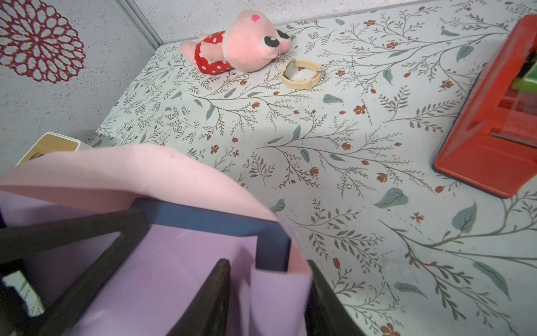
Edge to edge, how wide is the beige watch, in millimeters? 65
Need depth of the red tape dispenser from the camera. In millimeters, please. 157
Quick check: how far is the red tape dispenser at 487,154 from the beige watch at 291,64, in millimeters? 266
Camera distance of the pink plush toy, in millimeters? 323
